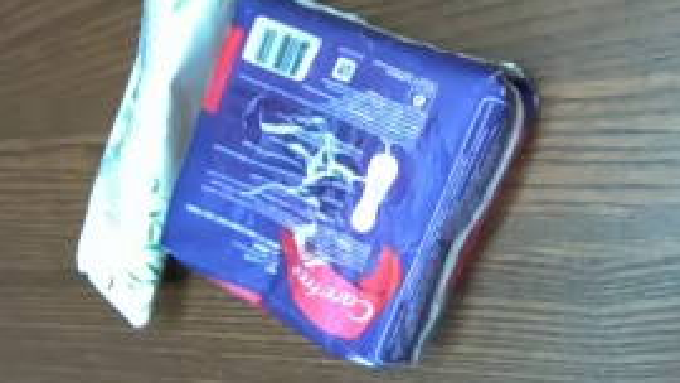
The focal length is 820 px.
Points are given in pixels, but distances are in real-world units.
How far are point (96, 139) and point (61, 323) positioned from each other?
101mm

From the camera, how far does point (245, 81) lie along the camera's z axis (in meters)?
0.342

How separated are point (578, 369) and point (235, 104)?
177mm

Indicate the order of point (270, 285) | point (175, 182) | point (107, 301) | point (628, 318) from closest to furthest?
point (628, 318), point (270, 285), point (175, 182), point (107, 301)

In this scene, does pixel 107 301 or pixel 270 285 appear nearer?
pixel 270 285

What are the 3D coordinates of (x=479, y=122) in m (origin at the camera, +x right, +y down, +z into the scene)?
(0.052, -0.026, 0.299)

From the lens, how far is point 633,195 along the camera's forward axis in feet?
1.030

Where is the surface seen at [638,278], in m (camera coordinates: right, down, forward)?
(0.118, 0.035, 0.311)

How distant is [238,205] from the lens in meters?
0.343

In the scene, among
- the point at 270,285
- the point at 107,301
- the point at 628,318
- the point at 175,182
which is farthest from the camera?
the point at 107,301

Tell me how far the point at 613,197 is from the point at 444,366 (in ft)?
0.338

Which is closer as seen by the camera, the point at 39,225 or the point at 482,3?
the point at 482,3

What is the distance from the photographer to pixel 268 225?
13.19 inches

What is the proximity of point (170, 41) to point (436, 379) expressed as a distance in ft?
0.638

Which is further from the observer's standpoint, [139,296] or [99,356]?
[99,356]

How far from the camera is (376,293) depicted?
12.21 inches

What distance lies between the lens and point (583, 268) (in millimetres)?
323

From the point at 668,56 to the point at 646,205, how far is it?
0.197 feet

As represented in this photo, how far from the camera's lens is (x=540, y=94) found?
0.336 m

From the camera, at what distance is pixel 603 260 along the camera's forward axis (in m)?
0.319

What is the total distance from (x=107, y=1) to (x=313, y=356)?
0.225m

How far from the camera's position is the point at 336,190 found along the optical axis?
319 mm

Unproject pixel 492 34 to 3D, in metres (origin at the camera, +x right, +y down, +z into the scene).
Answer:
(0.067, -0.068, 0.348)
